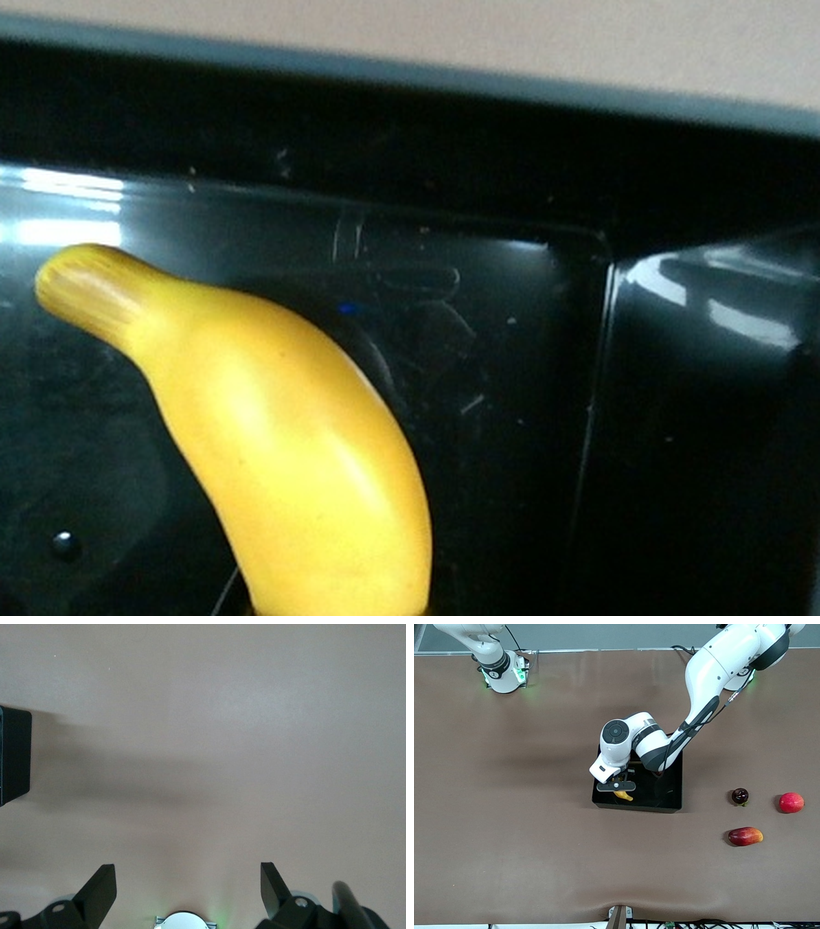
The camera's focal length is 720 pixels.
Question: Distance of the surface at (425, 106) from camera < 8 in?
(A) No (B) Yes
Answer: B

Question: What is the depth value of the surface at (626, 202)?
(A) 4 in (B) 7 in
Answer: B

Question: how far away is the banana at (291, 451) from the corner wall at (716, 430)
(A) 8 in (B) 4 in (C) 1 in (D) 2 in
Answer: B

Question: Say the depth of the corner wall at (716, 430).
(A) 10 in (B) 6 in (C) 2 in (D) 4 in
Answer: B

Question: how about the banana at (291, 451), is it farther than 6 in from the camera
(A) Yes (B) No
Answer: B

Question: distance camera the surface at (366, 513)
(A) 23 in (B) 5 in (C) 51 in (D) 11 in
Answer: B

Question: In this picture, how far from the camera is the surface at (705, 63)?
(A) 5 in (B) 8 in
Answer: B

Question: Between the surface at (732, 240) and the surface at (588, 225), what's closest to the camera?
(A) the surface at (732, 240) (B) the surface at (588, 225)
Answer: A

